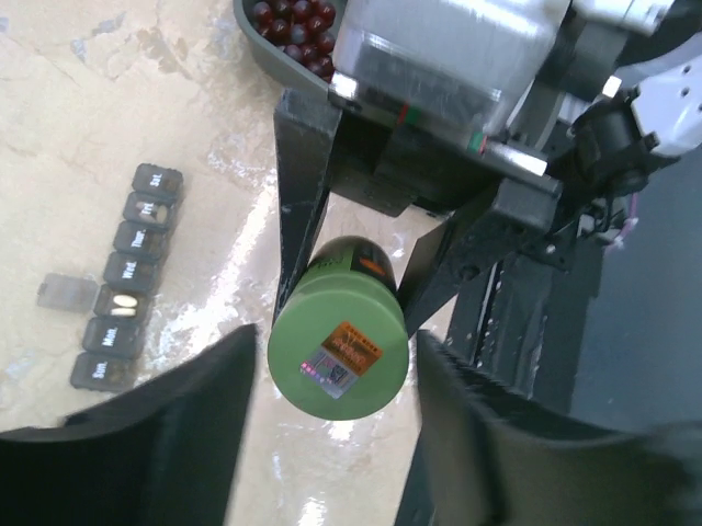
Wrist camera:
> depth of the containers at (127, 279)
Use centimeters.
Approximately 35.7 centimeters.
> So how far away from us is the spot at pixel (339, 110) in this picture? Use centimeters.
Approximately 13.7 centimeters.
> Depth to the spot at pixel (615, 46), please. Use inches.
Approximately 3.5 inches.
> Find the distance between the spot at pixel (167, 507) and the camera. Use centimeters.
Approximately 7.5 centimeters.
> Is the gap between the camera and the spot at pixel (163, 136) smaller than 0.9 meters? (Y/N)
Y.
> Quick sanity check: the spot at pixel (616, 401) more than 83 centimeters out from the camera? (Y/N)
N.
